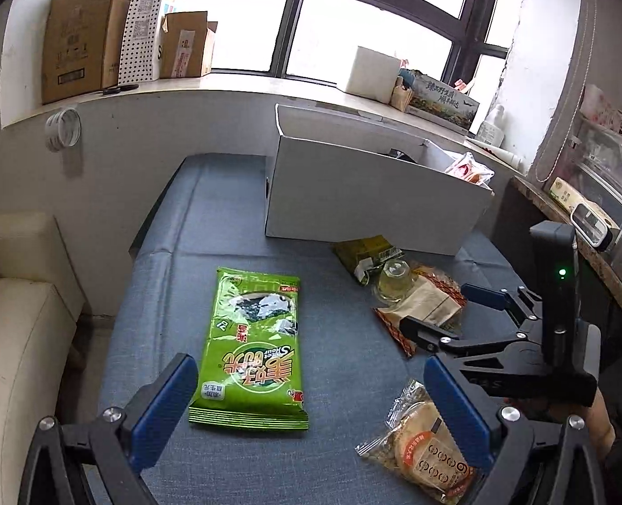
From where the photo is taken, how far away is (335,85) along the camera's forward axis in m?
0.92

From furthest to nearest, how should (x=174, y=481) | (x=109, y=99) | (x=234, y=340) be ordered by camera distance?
(x=109, y=99) > (x=234, y=340) > (x=174, y=481)

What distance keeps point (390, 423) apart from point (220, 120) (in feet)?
1.72

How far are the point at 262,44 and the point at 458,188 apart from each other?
3.019 ft

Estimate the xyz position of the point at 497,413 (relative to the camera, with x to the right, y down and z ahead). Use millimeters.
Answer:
(57, 47, 58)

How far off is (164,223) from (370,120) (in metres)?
0.43

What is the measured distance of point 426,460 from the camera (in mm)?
134

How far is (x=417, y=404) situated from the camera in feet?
0.57

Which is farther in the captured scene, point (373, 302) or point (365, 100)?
point (365, 100)

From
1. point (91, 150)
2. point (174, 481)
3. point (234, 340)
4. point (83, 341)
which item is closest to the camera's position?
point (174, 481)

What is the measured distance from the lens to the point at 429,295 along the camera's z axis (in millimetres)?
248

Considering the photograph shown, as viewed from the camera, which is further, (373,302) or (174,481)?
(373,302)

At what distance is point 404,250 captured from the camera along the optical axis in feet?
1.18

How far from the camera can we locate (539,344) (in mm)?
127

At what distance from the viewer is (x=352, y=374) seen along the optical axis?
20.2 cm

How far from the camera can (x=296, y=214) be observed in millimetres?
302

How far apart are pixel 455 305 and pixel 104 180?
663 millimetres

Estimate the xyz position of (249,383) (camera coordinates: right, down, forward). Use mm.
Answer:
(-41, 86, 164)

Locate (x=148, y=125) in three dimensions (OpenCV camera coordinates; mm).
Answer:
(-307, -251, 419)

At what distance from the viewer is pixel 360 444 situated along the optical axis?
0.16 meters

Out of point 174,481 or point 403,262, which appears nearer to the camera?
point 174,481

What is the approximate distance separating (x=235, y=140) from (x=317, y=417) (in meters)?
0.48

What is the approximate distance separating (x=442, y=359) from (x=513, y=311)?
16.3cm
